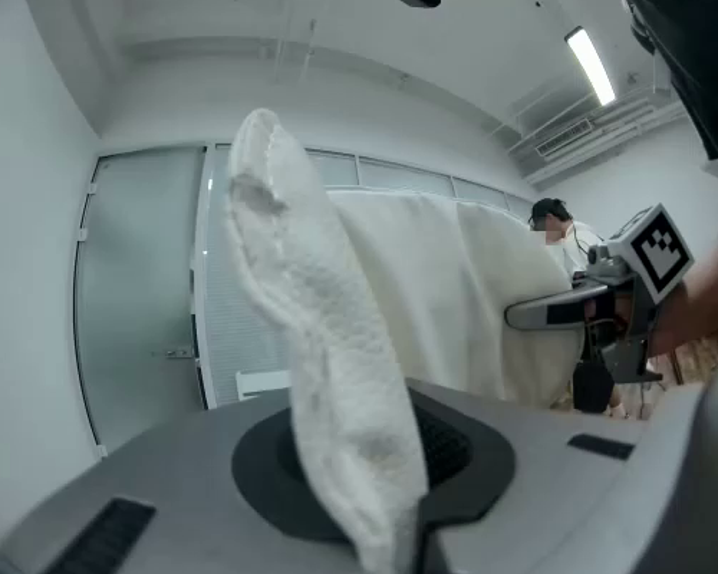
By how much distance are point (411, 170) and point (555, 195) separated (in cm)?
311.2

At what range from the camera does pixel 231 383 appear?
1.148 m

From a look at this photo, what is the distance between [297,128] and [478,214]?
1.902 metres

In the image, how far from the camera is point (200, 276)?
1.136 m

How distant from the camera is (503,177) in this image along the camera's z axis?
103.35 inches

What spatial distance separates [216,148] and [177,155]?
0.282 meters

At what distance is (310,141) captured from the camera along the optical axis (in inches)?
60.29

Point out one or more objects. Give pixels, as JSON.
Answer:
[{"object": "cushion", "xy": [330, 365]}]

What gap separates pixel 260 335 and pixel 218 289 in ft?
1.232

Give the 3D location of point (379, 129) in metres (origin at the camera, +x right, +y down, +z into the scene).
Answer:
(0.197, -1.549, 1.819)

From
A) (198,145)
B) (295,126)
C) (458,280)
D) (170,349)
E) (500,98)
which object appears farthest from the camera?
(500,98)

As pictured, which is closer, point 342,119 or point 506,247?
point 506,247

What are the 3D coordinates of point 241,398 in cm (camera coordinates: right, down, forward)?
(-68.0, 65.5, 111.9)

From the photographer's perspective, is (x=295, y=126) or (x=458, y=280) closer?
(x=458, y=280)

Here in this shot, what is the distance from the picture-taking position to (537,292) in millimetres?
183

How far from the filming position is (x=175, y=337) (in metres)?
1.033

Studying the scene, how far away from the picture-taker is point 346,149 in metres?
1.634

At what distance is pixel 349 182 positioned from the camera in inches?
63.81
